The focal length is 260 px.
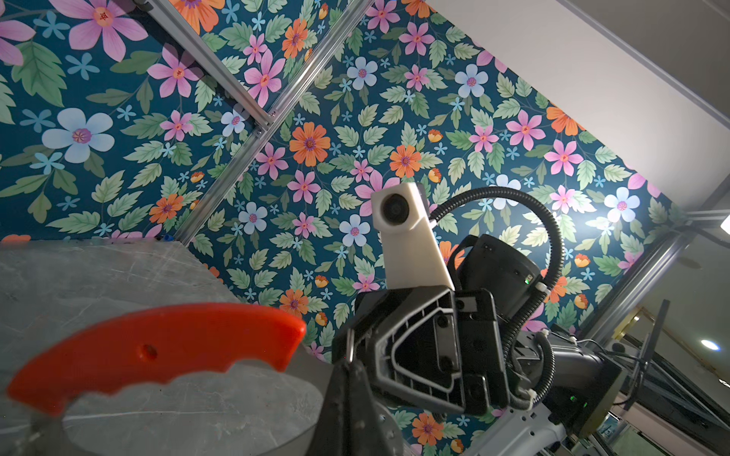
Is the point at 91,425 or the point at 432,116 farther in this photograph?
the point at 432,116

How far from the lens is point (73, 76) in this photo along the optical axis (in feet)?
1.116

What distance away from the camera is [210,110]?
55.6cm

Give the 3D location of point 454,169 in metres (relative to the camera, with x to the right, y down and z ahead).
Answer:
(0.292, -0.160, 0.712)

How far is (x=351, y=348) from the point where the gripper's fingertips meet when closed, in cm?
2.0

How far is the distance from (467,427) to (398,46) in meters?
1.024

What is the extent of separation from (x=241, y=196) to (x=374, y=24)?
0.607 meters

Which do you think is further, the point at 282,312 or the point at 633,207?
the point at 633,207

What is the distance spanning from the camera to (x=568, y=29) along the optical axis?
0.702 meters

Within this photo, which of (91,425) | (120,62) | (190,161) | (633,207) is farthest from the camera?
(633,207)

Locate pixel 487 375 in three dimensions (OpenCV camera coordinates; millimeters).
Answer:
(82, 81, 153)

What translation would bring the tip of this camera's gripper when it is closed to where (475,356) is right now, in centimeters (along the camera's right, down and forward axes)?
(7.9, 2.2, 6.4)

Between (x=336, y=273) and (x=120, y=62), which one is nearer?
(x=120, y=62)

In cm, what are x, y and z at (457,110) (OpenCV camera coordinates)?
(30.3, -31.7, 71.4)

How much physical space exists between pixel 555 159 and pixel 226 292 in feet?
3.110

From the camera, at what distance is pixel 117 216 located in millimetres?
531

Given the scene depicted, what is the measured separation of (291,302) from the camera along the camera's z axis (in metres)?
0.745

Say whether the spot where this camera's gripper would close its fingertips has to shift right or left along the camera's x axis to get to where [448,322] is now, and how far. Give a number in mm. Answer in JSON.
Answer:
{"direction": "right", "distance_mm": 61}

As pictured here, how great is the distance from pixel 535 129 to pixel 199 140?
86.5 centimetres

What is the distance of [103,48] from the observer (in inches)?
13.62

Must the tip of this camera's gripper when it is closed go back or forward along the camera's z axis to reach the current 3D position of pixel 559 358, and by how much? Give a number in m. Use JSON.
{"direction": "forward", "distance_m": 0.210}

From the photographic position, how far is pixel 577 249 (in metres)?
0.692

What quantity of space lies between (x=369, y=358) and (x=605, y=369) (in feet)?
1.425

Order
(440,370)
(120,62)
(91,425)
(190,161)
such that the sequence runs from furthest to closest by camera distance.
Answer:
(190,161), (120,62), (91,425), (440,370)

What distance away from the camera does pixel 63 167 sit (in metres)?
0.395

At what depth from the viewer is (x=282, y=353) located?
0.322 ft

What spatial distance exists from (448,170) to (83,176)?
0.779 m
